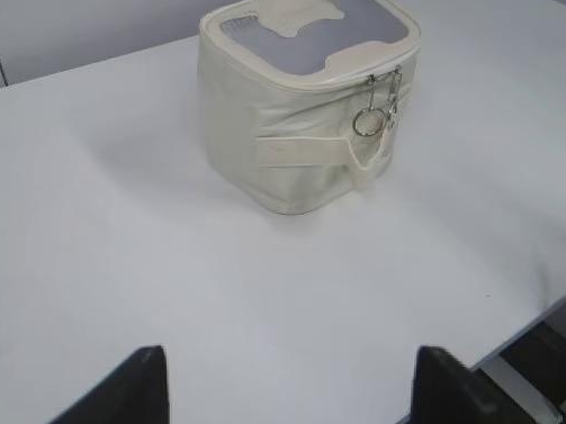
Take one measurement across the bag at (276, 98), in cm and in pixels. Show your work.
True size ≈ 18.4 cm
Endpoints: (200, 98), (405, 98)
Apparent size = 405 - 200 = 205 px
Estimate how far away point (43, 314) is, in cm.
42.9
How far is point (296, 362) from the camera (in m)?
0.407
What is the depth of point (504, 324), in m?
0.437
